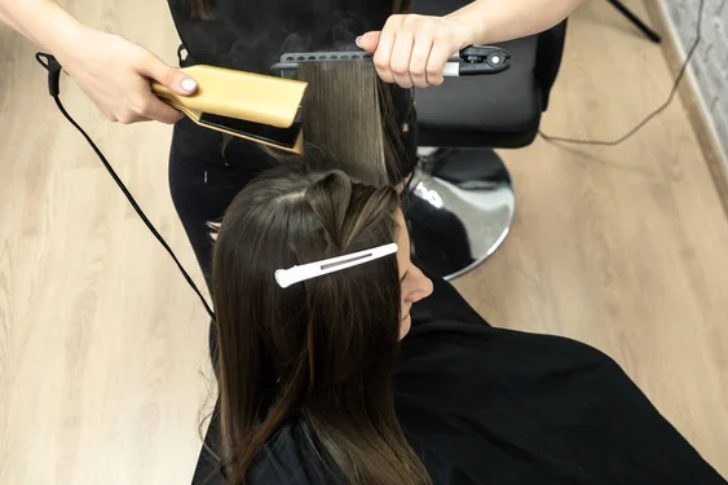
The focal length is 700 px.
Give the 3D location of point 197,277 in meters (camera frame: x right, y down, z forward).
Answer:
(-0.40, 0.08, 1.66)

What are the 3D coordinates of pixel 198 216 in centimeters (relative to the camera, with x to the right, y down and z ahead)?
(-25, -4, 104)

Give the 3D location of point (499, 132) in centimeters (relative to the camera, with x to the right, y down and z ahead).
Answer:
(24, -19, 123)

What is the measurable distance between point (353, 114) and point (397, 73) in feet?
0.27

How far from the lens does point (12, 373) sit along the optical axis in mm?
1533

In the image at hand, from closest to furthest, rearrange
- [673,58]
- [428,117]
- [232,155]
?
[232,155] → [428,117] → [673,58]

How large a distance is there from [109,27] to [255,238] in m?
1.79

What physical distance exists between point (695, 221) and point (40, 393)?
5.05 ft

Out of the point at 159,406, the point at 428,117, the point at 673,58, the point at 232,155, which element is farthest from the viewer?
the point at 673,58

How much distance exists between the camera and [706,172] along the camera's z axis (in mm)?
1741

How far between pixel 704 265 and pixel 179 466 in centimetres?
123

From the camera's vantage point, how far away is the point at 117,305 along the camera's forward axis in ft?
5.33

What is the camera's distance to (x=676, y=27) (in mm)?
1959

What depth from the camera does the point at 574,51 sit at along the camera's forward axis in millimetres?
2016

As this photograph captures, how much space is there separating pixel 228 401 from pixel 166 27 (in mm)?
1699

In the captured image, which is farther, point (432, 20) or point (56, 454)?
point (56, 454)

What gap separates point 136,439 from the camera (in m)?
1.44

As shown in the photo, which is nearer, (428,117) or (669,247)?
(428,117)

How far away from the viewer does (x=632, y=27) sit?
2.05 meters

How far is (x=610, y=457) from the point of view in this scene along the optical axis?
931 millimetres

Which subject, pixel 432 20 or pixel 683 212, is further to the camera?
pixel 683 212

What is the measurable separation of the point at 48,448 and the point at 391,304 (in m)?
1.08

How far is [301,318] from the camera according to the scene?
2.18ft
